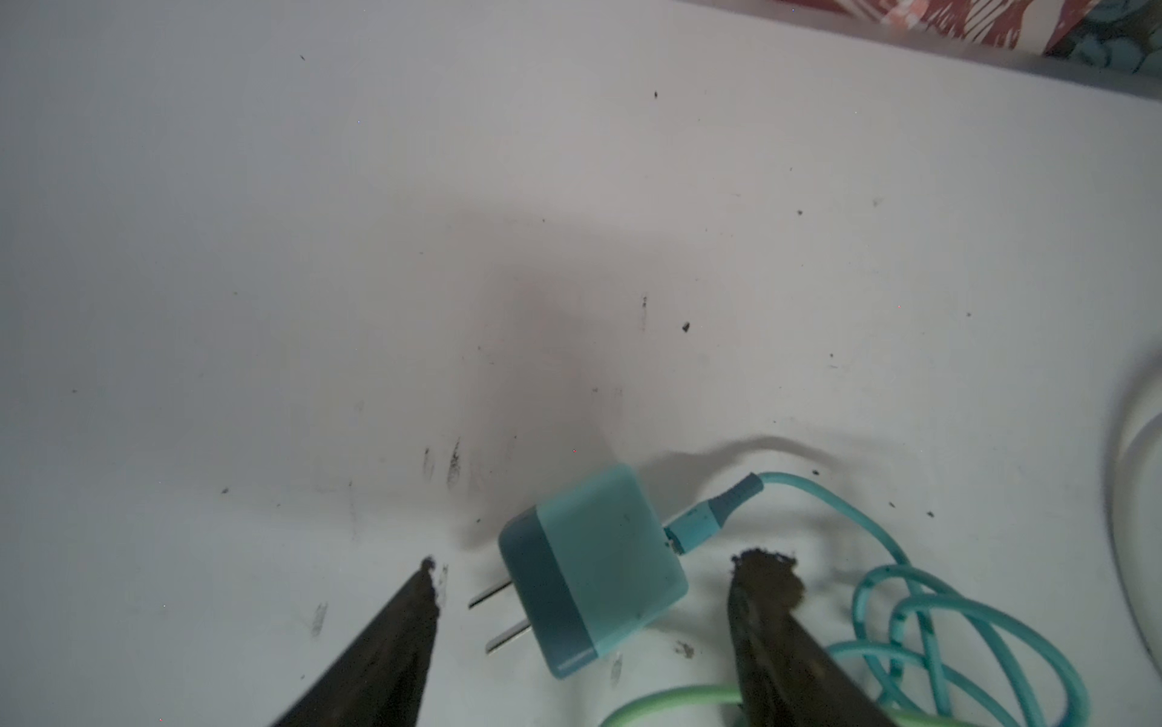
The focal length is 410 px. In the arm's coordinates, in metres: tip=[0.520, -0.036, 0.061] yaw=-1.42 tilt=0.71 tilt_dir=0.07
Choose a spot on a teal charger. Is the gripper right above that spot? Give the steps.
Teal charger: at (595, 569)
Spot straight below the gripper: (569, 565)
Offset right in the image ≈ 0.007 m
Offset up in the image ≈ -0.001 m
Image right, in the arm's axes = (cos(yaw), sin(yaw)) = (cos(-1.42), sin(-1.42)) = (0.150, -0.989)
Image up, in the arm's axes = (-sin(yaw), cos(yaw)) = (0.989, 0.150)
Move = offset right × image right + offset up × image up = 0.007 × (0.150, -0.989) + (-0.001) × (0.989, 0.150) = (0.000, -0.007) m
Target = tip + move = (0.520, -0.036) + (0.000, -0.007) = (0.520, -0.043) m
Distance to move = √(0.000² + (-0.007)²) = 0.007 m
Lined up (within 0.02 m)? 0.007 < 0.02, so yes
